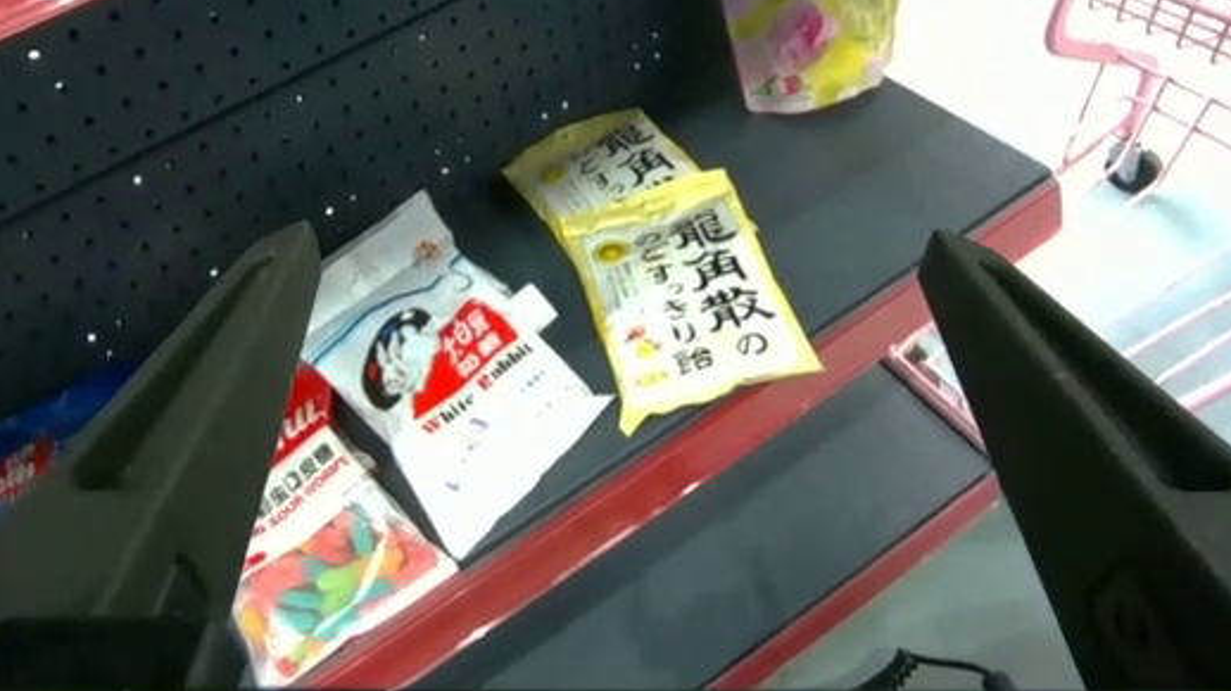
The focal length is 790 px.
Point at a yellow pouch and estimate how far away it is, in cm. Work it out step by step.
Position in the image: (702, 336)
Edges: (596, 325), (767, 267)
Span in pixels = sqrt((767 - 596)^2 + (325 - 267)^2) = 181 px
Physical span ≈ 12.4 cm
Depth = focal length * physical span / span in pixels = 790 * 12.4 / 181 = 54.1 cm
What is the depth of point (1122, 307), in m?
1.08
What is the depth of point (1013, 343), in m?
0.10
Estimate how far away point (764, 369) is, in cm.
49.3
